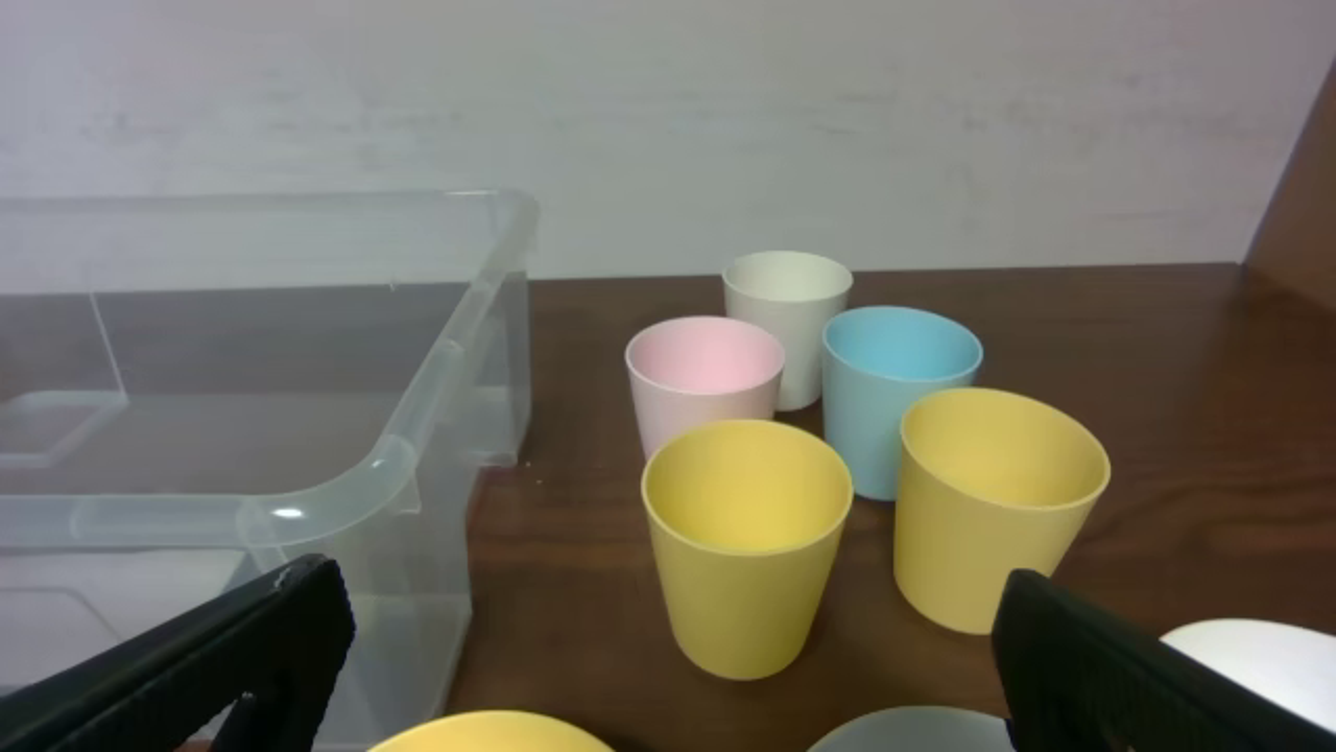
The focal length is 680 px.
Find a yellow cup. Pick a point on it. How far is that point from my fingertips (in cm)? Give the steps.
Where the fingertips would meet: at (660, 622), depth ≈ 9.5 cm
Yellow cup: at (1005, 466), depth ≈ 29.6 cm
Forward = object depth - fingertip depth = 29.6 - 9.5 = 20.1 cm
Right of the fingertips ≈ 15.1 cm
Down from the fingertips ≈ 0.6 cm
Distance = √(forward² + right² + down²) = √(20.1² + 15.1² + 0.6²) = 25.1 cm
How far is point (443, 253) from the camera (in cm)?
38.5
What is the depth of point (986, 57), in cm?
52.0
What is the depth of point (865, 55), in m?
0.516
